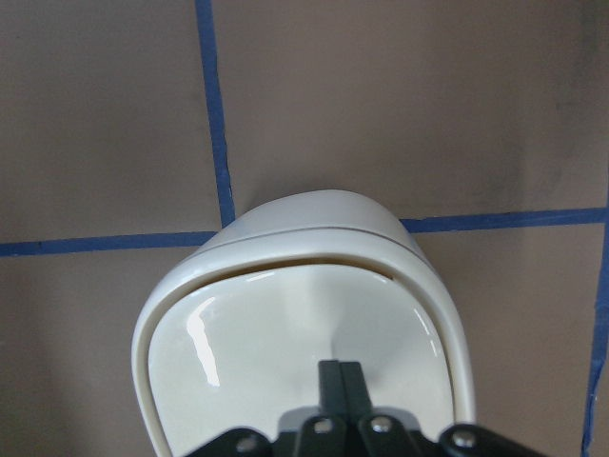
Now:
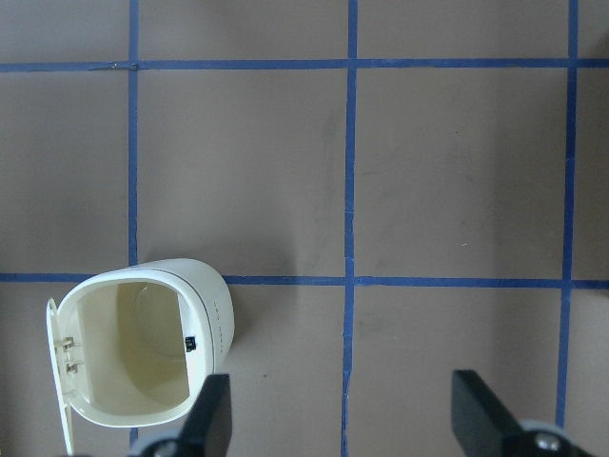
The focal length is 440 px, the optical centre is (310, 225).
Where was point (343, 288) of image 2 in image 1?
[601, 226]
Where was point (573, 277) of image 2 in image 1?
out of view
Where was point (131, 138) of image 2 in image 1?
out of view
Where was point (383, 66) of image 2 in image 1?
out of view
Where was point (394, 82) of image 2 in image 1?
out of view
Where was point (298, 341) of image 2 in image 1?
[517, 318]
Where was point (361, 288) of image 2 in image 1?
out of view
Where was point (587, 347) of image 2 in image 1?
out of view
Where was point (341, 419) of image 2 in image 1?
[582, 429]
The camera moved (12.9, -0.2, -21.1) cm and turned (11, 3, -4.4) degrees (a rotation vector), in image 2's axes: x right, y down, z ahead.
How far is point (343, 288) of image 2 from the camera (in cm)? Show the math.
Match in image 1: (601, 226)
Lens distortion: small
Without the rotation = (601, 226) rotated by (-11, -3, 4.4) degrees = (571, 332)
Shift in x = 571 - 343 = 228 px
Pixels from centre = 571 - 310 = 261 px
Depth = (focal length · move right - pixels from centre · move ahead) / shift = (440 · 12.9 - 261 · (-21.1)) / 228 = (5676 - (-5507.1)) / 228 = 11183.1 / 228 = 49.0 cm
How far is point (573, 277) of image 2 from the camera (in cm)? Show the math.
Match in image 1: out of view, so can't triangulate
Depth ≈ 47.7 cm
